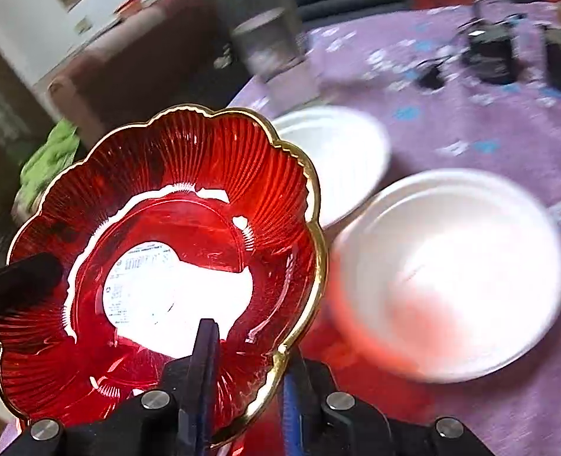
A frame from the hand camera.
Could you figure out which of the surface at (172, 302) and the surface at (436, 282) is farther away? Answer: The surface at (436, 282).
How far is the surface at (388, 227) from me, looking through this camera? Answer: 22.3 cm.
Tell me: the surface at (511, 330) or the surface at (306, 181), which is nearer the camera? Answer: The surface at (306, 181).
